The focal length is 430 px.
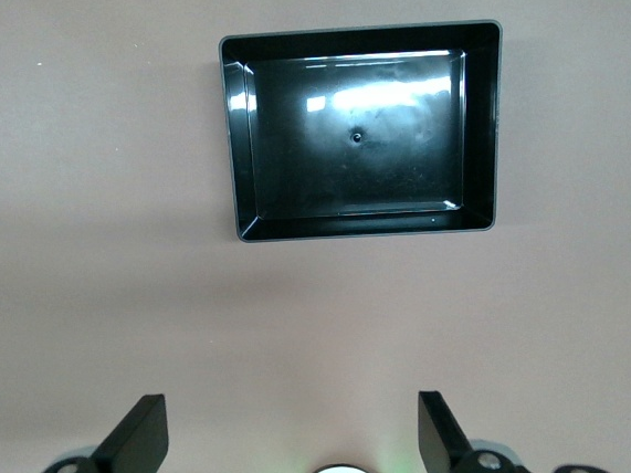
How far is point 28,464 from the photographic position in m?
0.740

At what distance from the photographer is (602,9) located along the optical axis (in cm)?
55.7

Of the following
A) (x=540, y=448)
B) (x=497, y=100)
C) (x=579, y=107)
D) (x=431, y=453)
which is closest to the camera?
(x=431, y=453)

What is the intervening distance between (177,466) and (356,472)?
30.9 centimetres

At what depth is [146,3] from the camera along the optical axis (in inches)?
22.74

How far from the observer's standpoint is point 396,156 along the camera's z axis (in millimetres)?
608

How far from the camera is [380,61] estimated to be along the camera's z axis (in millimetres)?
583

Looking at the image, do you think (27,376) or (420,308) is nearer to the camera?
(420,308)

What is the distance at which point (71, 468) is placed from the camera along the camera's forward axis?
104 millimetres

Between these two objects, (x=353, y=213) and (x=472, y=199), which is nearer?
(x=472, y=199)

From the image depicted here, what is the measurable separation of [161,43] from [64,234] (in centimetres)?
31.7

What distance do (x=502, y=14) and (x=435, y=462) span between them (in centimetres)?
60.9

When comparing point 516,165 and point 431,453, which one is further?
point 516,165

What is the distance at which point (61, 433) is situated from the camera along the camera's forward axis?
0.725 meters

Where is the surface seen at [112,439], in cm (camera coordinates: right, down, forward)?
(-5.7, 5.7, 11.8)

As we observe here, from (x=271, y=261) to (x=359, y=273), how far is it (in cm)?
13.4

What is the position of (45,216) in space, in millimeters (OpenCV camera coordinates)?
(-405, -31, 643)

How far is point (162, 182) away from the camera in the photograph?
0.627 m

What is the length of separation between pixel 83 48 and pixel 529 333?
2.535 feet

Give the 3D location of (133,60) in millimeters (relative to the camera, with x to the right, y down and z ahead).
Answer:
(-251, -243, 593)

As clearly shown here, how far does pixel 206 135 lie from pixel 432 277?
39.2 cm

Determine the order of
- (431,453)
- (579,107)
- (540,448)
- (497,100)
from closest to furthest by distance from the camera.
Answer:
(431,453) < (497,100) < (579,107) < (540,448)

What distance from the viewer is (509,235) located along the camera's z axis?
0.624m
